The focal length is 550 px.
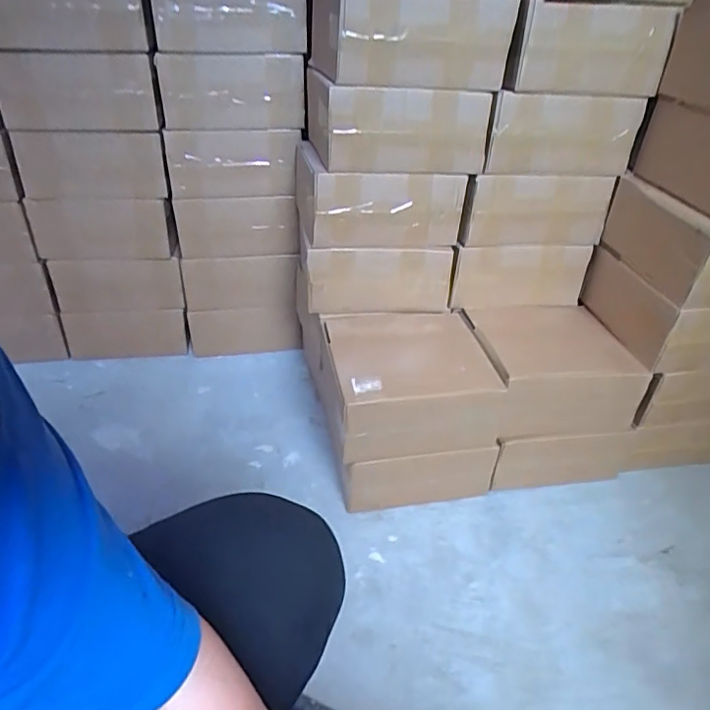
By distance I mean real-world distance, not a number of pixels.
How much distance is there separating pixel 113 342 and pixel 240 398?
12.08 inches

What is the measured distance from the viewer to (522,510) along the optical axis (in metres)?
0.947

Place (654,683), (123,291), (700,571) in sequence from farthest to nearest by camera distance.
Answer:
(123,291), (700,571), (654,683)

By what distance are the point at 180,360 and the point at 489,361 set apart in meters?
0.694

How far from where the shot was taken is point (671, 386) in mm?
893

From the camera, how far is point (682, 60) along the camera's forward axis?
0.859m

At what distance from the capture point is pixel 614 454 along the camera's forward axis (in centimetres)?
96.6

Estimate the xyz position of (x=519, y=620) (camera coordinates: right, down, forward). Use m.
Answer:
(0.239, 0.384, 0.799)

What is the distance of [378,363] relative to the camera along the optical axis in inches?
34.33

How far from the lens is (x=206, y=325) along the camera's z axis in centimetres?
120.6

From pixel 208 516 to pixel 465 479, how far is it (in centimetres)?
60.6

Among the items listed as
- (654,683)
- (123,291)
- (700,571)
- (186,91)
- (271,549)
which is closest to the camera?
(271,549)

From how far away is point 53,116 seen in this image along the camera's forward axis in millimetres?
971

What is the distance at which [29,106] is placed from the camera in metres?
0.972

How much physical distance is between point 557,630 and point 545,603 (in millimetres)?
42

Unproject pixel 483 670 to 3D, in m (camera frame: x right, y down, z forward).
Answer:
(0.174, 0.427, 0.748)

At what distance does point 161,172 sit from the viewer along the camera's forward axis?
3.523 ft

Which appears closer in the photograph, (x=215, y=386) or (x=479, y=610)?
(x=479, y=610)

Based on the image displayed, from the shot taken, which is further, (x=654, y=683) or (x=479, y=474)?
(x=479, y=474)

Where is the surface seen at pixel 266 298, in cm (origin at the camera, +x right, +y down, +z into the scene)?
(-18.8, -12.0, 116.7)

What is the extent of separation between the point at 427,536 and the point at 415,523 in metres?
0.030

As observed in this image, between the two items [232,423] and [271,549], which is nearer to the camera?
[271,549]

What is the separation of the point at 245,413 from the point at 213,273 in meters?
0.299
